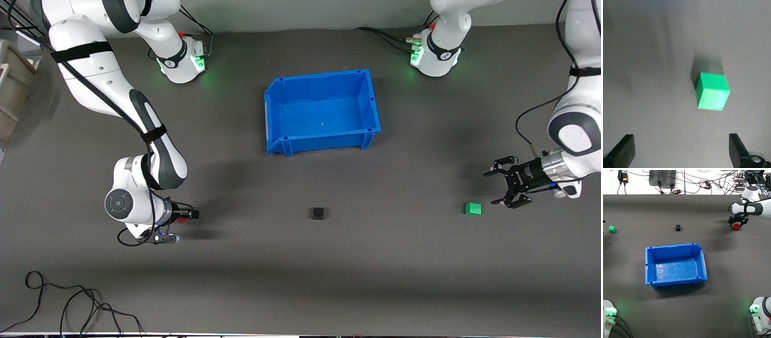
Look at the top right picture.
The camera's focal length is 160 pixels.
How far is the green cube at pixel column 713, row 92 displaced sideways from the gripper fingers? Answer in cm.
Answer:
Right by 3.6 cm.
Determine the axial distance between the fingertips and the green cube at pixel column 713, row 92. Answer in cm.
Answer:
About 4.2 cm.
